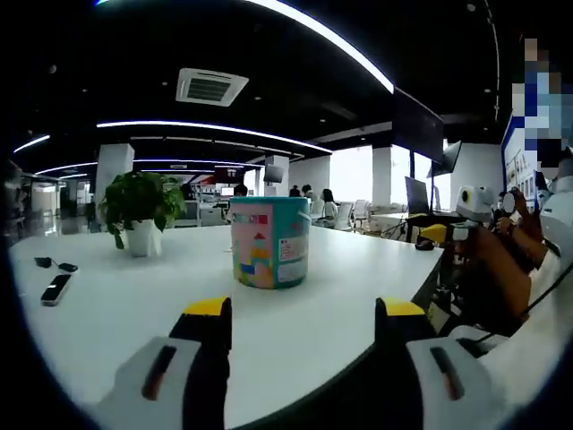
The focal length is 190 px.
Report the depth value at point 278,215. Answer in centimeters. Number only. 38.0
What's farther from the viewpoint: point 397,280 or point 407,172? point 407,172
How far does point 171,136 lie from the point of view of this shot in centimeters? Number only. 406.3
